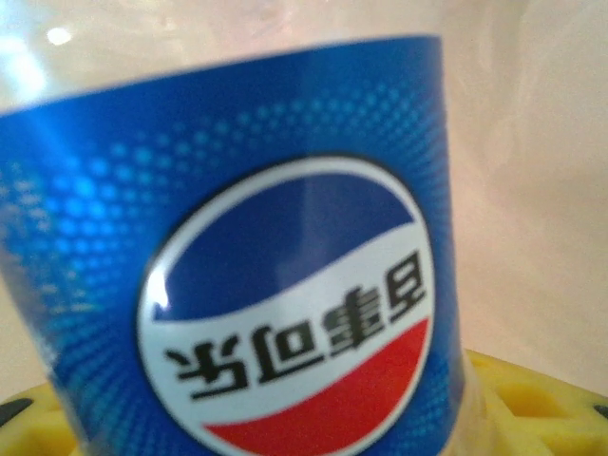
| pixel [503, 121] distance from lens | 24.3 cm |
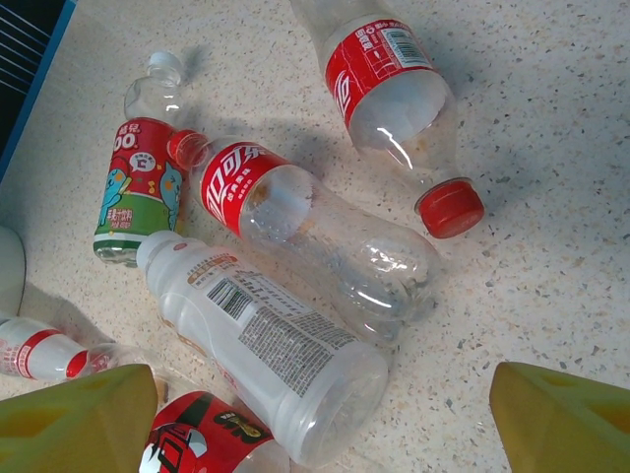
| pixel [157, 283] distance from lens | 25.5 cm |
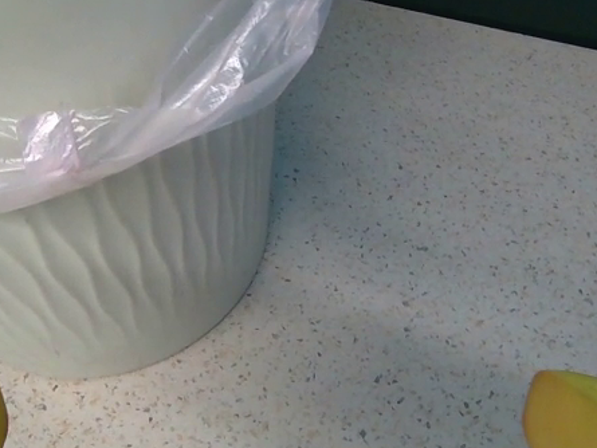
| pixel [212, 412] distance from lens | 28.4 cm |
